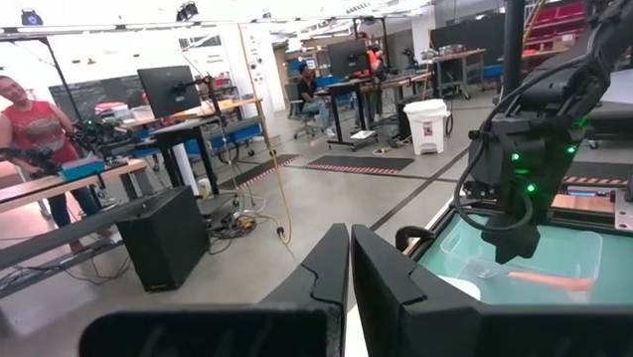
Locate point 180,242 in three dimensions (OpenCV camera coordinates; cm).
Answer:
(-96.9, 45.5, 229.4)

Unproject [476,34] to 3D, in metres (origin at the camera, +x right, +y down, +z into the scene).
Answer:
(2.713, -2.439, 5.395)

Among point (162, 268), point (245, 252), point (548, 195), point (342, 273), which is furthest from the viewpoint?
point (245, 252)

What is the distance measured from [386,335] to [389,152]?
13.919 ft

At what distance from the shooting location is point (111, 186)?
290.9 cm

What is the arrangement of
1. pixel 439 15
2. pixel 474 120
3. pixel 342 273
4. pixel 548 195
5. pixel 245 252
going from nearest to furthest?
1. pixel 342 273
2. pixel 548 195
3. pixel 245 252
4. pixel 474 120
5. pixel 439 15

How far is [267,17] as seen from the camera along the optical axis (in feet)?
17.63

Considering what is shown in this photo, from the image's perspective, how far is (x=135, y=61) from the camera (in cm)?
461.6

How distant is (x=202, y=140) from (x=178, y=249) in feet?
4.57

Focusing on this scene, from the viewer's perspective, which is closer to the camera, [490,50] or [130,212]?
[130,212]

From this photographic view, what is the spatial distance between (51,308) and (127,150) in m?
1.28

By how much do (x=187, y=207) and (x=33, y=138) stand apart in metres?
1.50

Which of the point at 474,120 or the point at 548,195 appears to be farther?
the point at 474,120

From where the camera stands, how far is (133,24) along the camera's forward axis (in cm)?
456.2

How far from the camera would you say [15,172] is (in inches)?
111.81

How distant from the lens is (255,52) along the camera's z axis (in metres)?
5.51

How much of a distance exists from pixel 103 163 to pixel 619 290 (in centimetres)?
283.8

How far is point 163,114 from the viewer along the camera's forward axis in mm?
2764

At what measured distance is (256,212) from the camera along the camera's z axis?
3195 mm

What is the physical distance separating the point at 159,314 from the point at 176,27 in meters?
5.99

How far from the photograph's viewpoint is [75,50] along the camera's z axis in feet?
12.86

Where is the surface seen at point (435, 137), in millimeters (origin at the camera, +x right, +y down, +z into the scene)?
(1399, -476, 3751)
